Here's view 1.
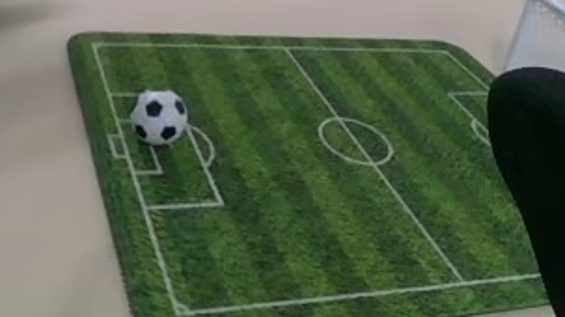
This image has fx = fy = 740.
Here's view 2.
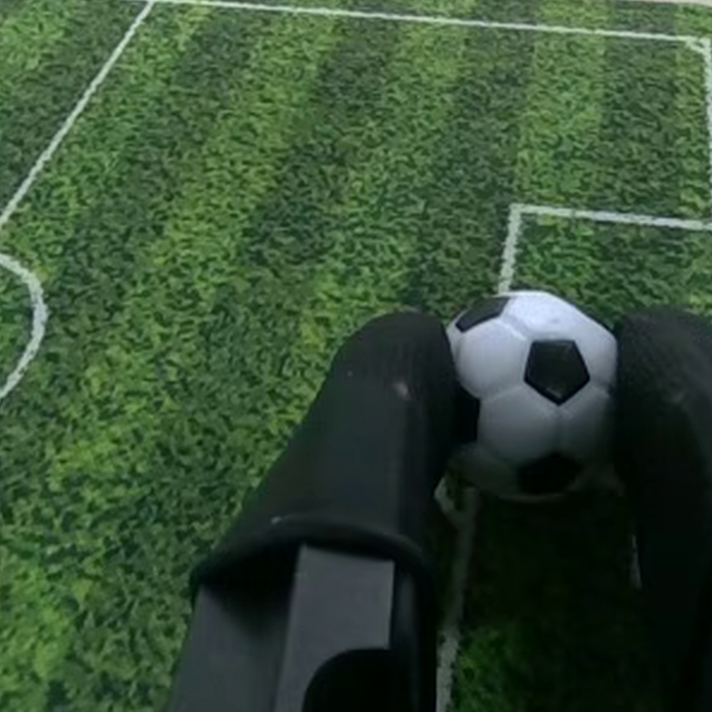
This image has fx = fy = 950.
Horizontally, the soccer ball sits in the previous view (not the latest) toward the left.
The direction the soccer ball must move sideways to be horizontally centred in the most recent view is left.
